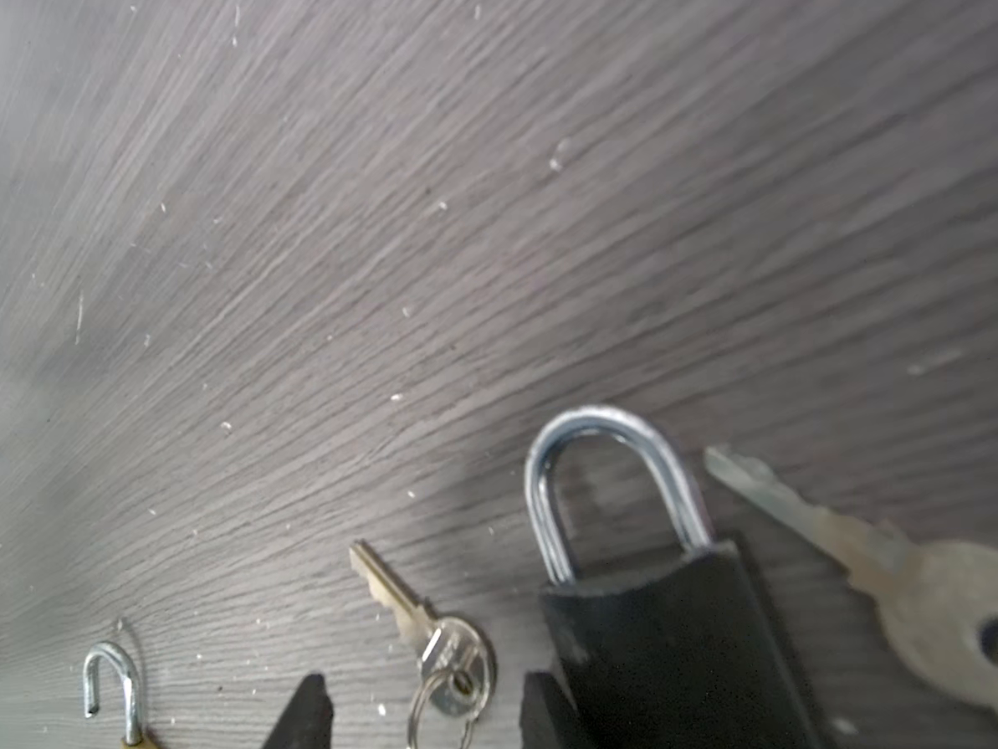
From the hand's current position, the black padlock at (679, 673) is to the right.
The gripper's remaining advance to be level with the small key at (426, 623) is 1 inch.
